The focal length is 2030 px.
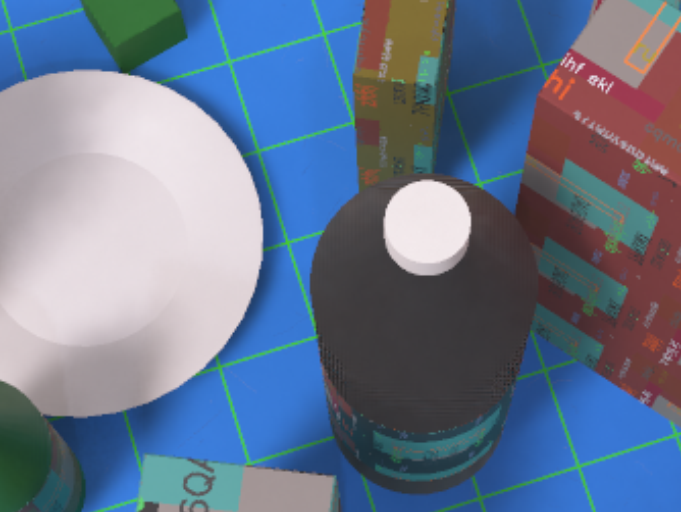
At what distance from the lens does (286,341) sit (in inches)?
39.93

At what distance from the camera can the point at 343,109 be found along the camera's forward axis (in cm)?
104.8

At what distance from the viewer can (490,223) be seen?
75.5 cm

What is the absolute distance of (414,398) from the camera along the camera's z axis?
0.777 m

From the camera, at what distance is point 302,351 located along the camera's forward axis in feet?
3.322

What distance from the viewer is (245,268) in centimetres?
100.7

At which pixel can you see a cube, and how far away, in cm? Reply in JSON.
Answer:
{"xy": [133, 11], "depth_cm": 102.4}
